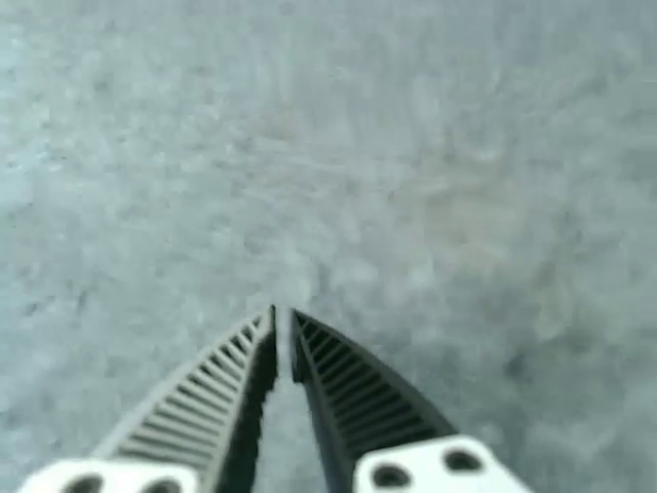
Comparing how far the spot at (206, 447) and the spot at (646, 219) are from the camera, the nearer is the spot at (206, 447).
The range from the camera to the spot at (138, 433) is 0.083 m.
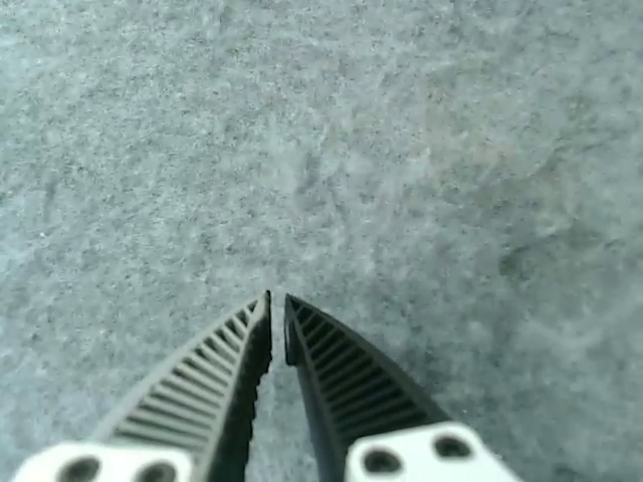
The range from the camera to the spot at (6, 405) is 0.179 m.
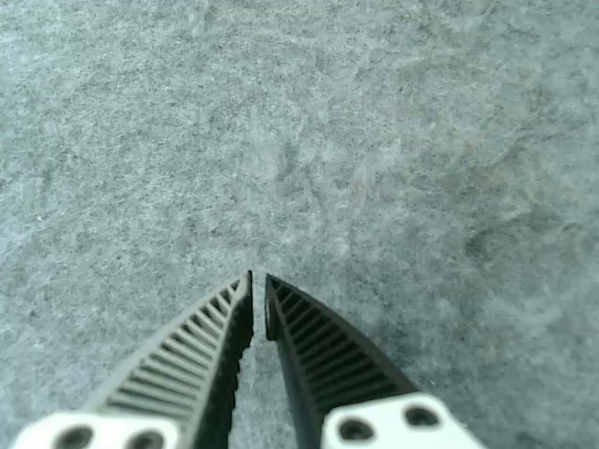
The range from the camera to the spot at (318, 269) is 0.166 m.
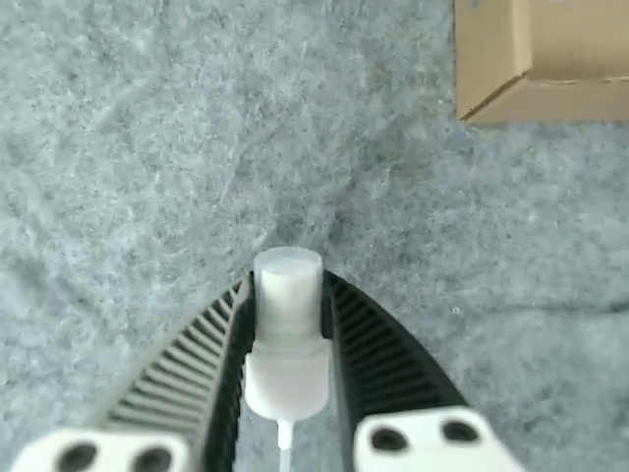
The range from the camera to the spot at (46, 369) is 0.173 m.
